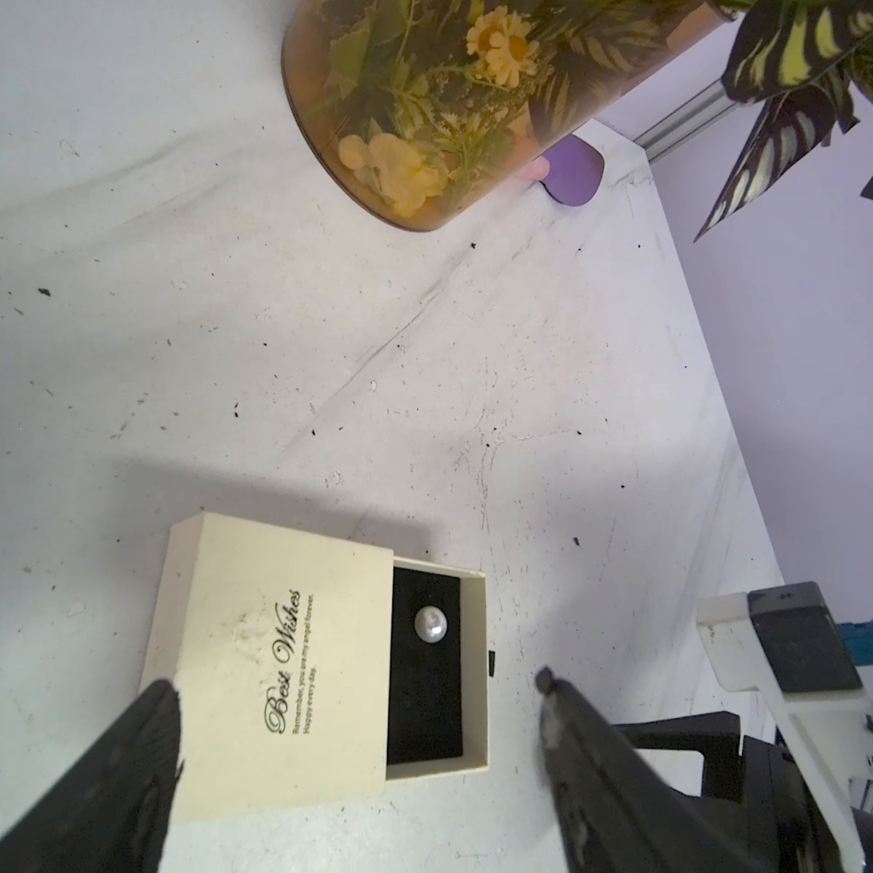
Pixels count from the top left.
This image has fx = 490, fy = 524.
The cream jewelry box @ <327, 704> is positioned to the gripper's left.
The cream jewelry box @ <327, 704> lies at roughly 6.5 in from the camera.
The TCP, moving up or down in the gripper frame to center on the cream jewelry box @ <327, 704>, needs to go 2.5 in down.
